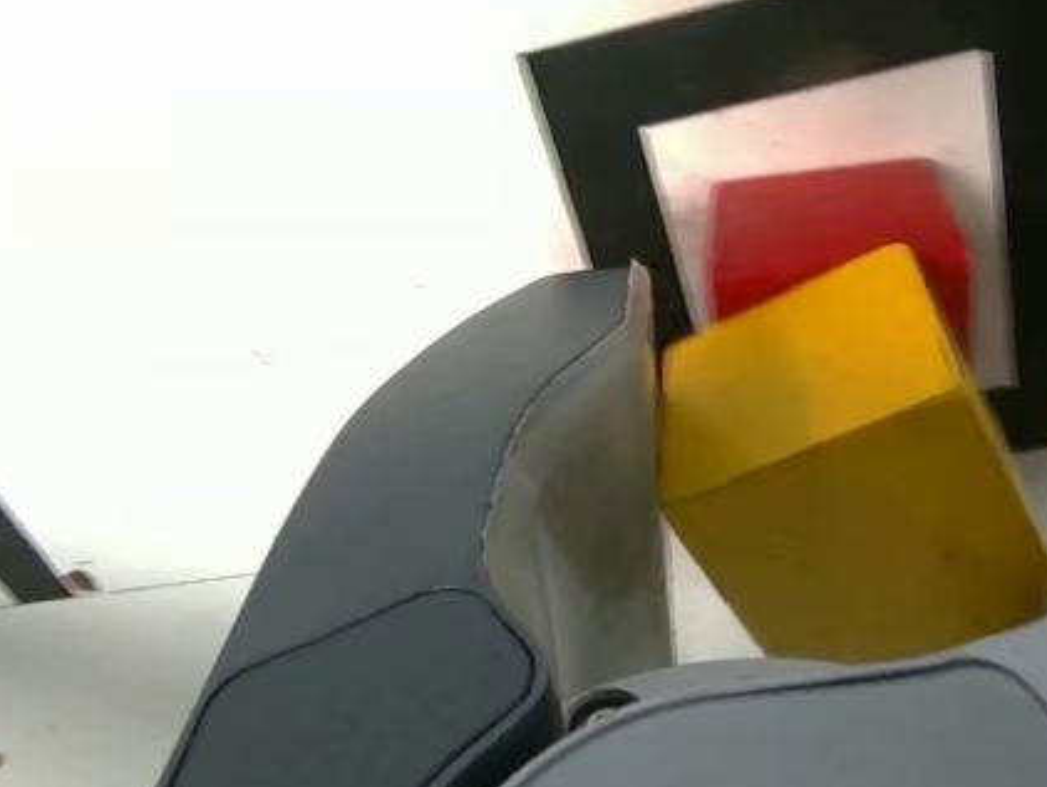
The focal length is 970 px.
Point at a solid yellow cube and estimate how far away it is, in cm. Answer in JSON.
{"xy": [837, 485], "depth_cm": 12.1}
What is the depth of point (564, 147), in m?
0.182
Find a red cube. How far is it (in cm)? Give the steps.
Position in the image: (787, 229)
Edge pixels: (710, 255), (968, 255)
Apparent span = 968 - 710 = 258 px
Physical span: about 3.9 cm
Depth = focal length * physical span / apparent span = 970 * 3.9 / 258 = 14.7 cm
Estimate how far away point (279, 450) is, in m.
0.229
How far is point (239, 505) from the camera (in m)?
0.240
